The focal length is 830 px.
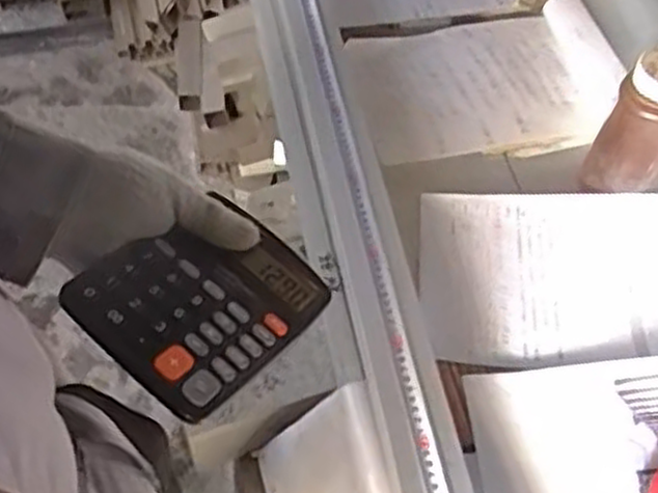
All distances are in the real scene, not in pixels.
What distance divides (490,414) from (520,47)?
47.2 centimetres

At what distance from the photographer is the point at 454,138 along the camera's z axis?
39.73 inches

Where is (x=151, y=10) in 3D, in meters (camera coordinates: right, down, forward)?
(-0.381, -0.504, 1.755)

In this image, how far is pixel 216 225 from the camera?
536mm

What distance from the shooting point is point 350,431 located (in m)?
0.784

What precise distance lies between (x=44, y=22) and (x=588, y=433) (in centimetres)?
162.9

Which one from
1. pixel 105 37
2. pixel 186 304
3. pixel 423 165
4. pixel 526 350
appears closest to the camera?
pixel 186 304

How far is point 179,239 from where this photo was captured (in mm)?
533

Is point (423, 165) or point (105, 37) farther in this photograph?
point (105, 37)

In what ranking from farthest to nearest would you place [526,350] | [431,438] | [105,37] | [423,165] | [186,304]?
[105,37], [423,165], [526,350], [431,438], [186,304]

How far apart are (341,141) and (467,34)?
0.897ft

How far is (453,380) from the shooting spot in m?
0.787

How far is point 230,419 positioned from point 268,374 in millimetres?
61

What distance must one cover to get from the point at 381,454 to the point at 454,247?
24.8 centimetres

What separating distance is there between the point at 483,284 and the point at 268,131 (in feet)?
2.522

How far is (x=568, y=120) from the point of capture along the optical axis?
0.990 m

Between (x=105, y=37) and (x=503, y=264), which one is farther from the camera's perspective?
(x=105, y=37)

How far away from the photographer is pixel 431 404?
2.409ft

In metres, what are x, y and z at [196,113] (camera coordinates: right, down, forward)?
(-0.266, -0.267, 1.654)

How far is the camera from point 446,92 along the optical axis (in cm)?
100.8

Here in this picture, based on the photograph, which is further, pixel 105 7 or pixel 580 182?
pixel 105 7

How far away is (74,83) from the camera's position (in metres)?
1.860

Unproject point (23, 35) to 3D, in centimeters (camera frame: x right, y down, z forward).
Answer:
(-72.7, -50.1, 193.7)
